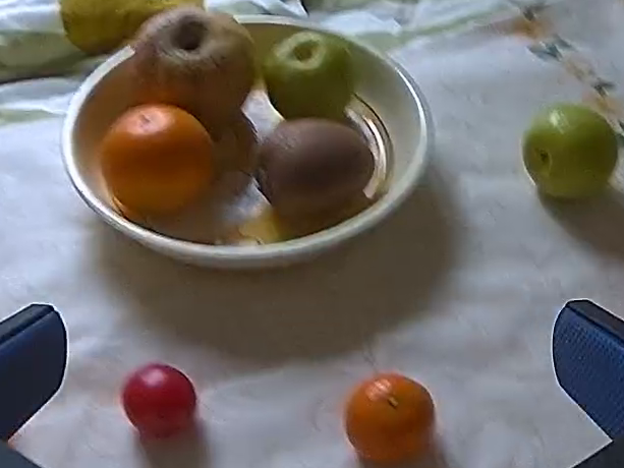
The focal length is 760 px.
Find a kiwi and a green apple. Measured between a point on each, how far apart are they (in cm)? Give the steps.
Kiwi: at (315, 161), depth ≈ 37.0 cm
Green apple: at (307, 73), depth ≈ 41.8 cm
Gap across the image ≈ 4.7 cm
Depth gap = 41.8 − 37.0 = 4.8 cm
Straight-line distance = √(gap across the image² + depth gap²) = √(4.7² + 4.8²) = 6.7 cm
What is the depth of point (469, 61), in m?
0.514
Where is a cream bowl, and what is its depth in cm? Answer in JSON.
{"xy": [402, 179], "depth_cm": 39.2}
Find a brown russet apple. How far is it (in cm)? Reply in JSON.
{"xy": [197, 58], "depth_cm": 40.7}
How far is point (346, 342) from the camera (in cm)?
34.2
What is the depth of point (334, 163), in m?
0.373
